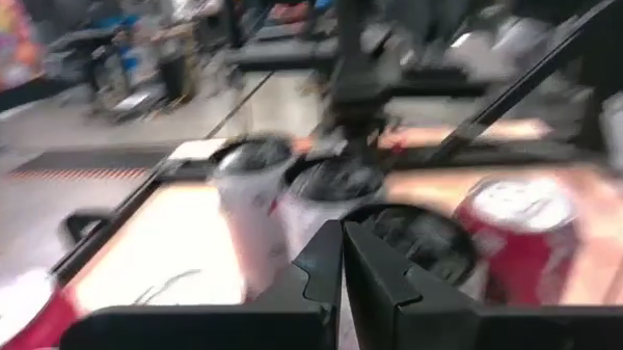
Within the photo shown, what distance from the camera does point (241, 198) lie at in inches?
7.43

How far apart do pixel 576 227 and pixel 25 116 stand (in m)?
5.747

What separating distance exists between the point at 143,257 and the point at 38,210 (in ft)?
8.106

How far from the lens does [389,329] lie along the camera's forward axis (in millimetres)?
62

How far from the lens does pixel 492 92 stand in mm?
768

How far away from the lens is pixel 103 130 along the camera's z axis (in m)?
3.599

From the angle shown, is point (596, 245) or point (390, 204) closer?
point (390, 204)

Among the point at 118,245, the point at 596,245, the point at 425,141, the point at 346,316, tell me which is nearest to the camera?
the point at 346,316

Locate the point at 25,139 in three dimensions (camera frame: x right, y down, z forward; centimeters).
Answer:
(-309.7, -38.2, 360.0)

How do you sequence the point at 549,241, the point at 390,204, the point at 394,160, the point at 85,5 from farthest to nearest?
1. the point at 85,5
2. the point at 394,160
3. the point at 549,241
4. the point at 390,204

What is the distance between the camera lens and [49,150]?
326.2 cm

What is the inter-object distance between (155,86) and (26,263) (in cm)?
308.1

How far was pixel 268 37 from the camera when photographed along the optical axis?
3.588ft

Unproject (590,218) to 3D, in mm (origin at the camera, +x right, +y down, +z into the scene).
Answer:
(350, 55, 418)

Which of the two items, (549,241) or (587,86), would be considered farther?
(587,86)

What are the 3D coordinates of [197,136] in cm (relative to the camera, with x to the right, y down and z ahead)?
(-108.3, -36.5, 320.0)

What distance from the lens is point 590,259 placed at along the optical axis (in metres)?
0.362

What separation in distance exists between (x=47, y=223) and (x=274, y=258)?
8.378 ft

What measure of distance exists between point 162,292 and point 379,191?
1.092 feet

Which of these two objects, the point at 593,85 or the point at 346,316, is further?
the point at 593,85

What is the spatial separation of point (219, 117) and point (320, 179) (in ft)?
11.858

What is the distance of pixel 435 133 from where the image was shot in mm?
665

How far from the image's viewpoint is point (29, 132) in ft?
12.459
